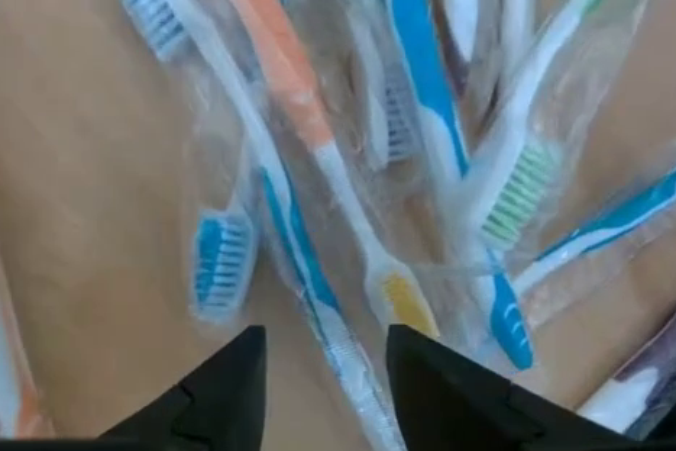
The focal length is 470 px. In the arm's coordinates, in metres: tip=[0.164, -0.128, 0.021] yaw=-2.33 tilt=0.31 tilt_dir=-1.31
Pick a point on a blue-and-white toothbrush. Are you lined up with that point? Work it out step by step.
Blue-and-white toothbrush: at (313, 283)
Where the gripper would land: (310, 326)
Gap right in the image ≈ 0.001 m
Gap up in the image ≈ 0.012 m
Image right, in the arm's axes = (cos(yaw), sin(yaw)) = (cos(-2.33), sin(-2.33)) = (-0.688, -0.725)
Image up, in the arm's axes = (-sin(yaw), cos(yaw)) = (0.725, -0.688)
Move = gap right × image right + gap up × image up = 0.001 × (-0.688, -0.725) + 0.012 × (0.725, -0.688) = (0.008, -0.009) m
Target = tip + move = (0.164, -0.128) + (0.008, -0.009) = (0.172, -0.137) m
Length of the move = √(0.008² + (-0.009)²) = 0.012 m
Lined up (within 0.02 m)? 0.012 < 0.02, so yes
